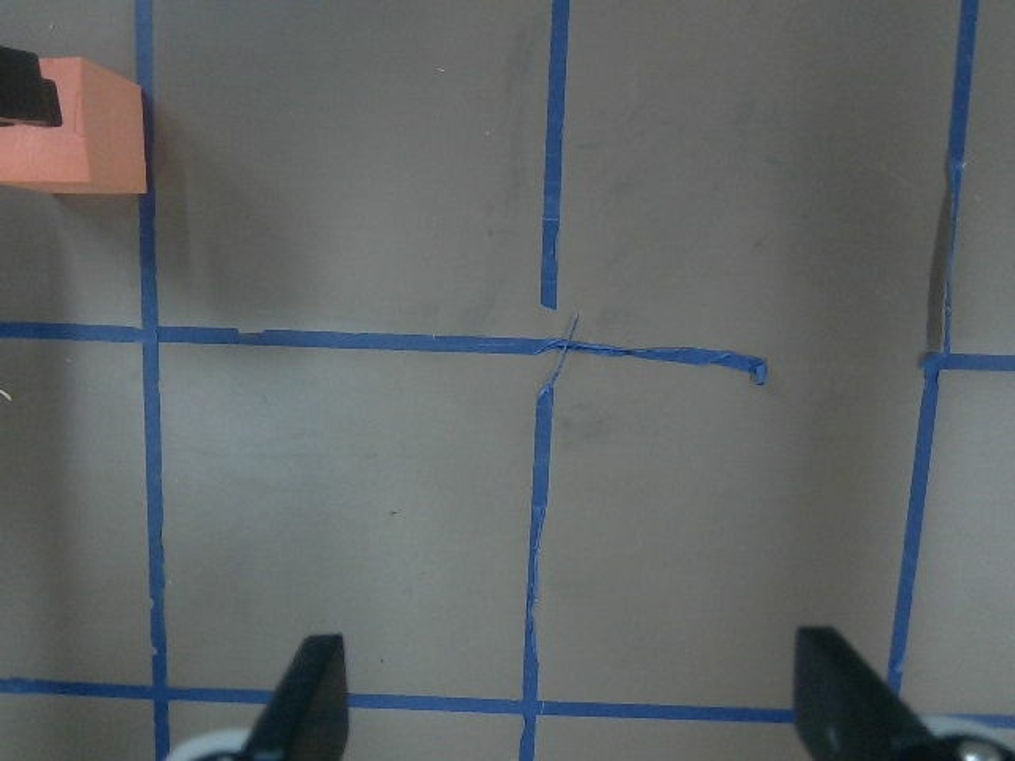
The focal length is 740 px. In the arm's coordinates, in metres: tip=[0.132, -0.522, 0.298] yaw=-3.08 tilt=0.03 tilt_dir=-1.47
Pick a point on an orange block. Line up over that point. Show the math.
Orange block: pixel (92, 154)
Going straight down, the gripper lands at: (535, 441)
Gap right in the image: about -0.229 m
Gap up in the image: about 0.165 m
Image right, in the arm's axes = (cos(yaw), sin(yaw)) = (cos(-3.08), sin(-3.08)) = (-0.998, -0.062)
Image up, in the arm's axes = (-sin(yaw), cos(yaw)) = (0.062, -0.998)
Move = gap right * image right + gap up * image up = -0.229 * (-0.998, -0.062) + 0.165 * (0.062, -0.998) = (0.239, -0.150) m
New position = tip + move = (0.132, -0.522) + (0.239, -0.150) = (0.371, -0.672) m
Length of the move = sqrt(0.239^2 + (-0.150)^2) = 0.282 m
Already lined up (within 0.02 m)? 0.282 >= 0.02, so no
